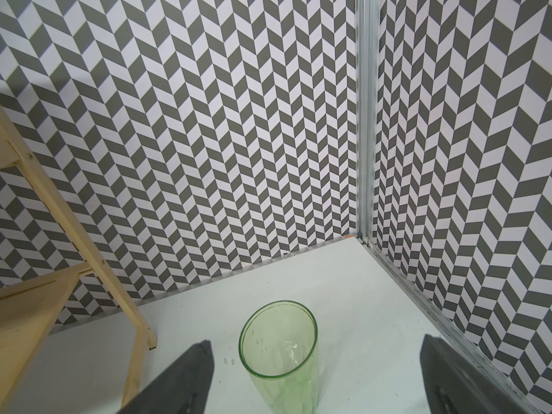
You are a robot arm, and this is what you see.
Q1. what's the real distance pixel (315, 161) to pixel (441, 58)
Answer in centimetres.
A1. About 28 centimeters.

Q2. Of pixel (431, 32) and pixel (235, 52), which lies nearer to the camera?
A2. Pixel (431, 32).

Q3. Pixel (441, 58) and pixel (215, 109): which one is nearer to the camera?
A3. Pixel (441, 58).

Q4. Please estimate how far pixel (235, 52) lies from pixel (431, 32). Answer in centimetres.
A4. About 30 centimeters.

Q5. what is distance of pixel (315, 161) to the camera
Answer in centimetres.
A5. About 52 centimeters.

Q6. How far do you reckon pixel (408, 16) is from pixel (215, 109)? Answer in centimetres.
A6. About 35 centimeters.

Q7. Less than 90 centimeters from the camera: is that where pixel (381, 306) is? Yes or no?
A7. Yes.

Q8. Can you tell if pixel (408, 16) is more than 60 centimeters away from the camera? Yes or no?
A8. No.

